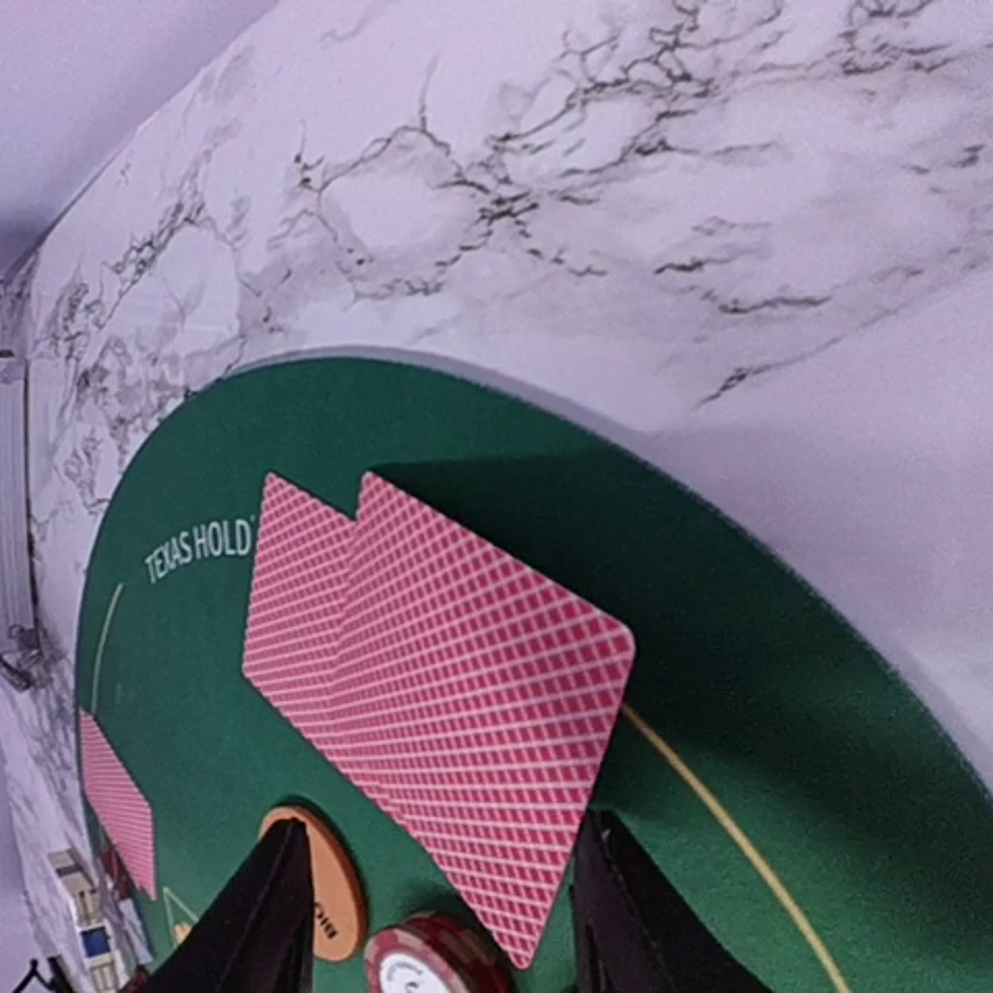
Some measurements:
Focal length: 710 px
The move that takes the tool tip to the orange round button near (340, 900), in its own frame, is 3 centimetres left, 9 centimetres down and 4 centimetres forward.
